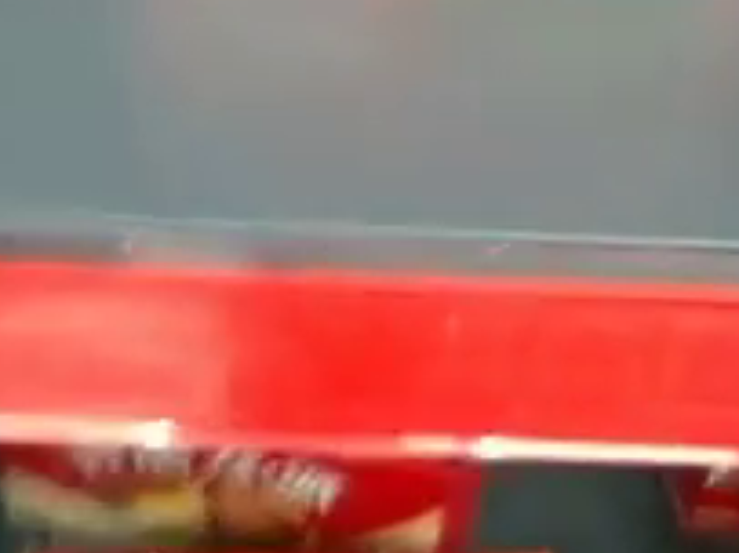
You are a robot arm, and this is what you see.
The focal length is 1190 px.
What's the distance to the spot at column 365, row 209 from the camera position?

0.26 metres, roughly.

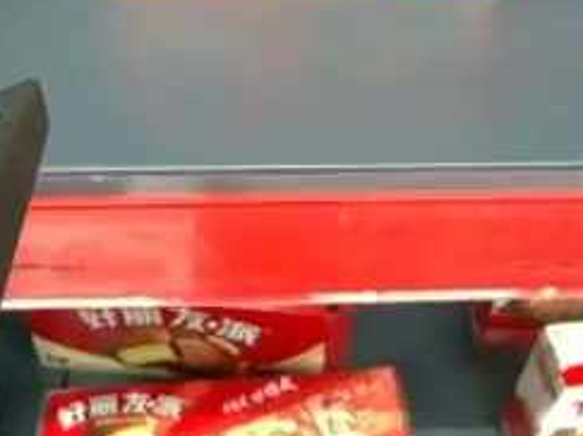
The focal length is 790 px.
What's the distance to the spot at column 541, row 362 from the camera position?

0.57 metres, roughly.

